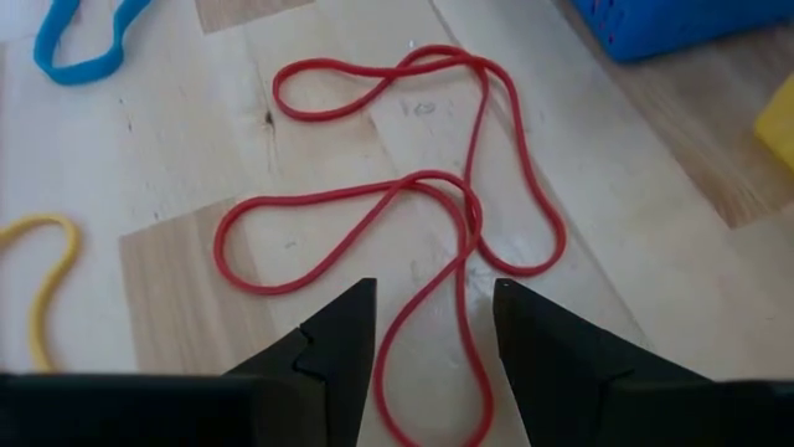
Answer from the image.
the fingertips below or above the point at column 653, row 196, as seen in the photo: below
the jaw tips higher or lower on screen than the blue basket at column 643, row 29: lower
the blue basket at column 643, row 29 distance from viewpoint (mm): 133
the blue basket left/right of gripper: right
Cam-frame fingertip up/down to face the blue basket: up
